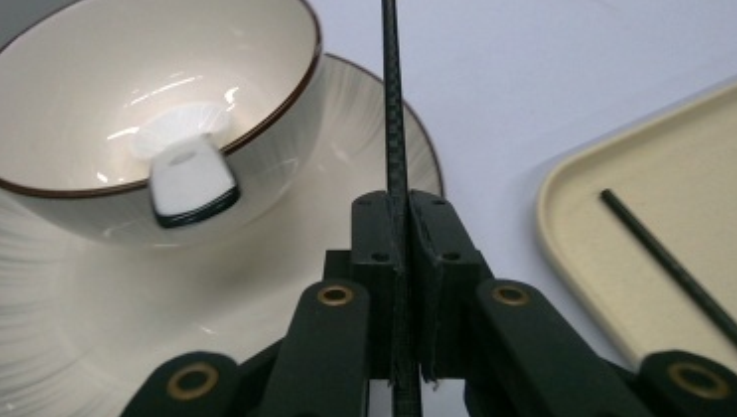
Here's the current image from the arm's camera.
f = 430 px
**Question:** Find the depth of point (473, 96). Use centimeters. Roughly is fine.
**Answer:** It's 22 cm away.

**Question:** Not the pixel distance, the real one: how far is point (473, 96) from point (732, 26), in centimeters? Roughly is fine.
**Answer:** Roughly 15 cm in a straight line.

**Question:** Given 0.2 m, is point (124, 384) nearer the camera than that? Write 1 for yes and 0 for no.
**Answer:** 1

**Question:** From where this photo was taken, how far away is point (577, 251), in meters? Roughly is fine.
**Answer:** Its depth is about 0.17 m.

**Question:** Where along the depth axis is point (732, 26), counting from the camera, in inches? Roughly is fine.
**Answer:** About 9 in.

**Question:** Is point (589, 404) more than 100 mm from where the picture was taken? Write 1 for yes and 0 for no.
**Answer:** 0

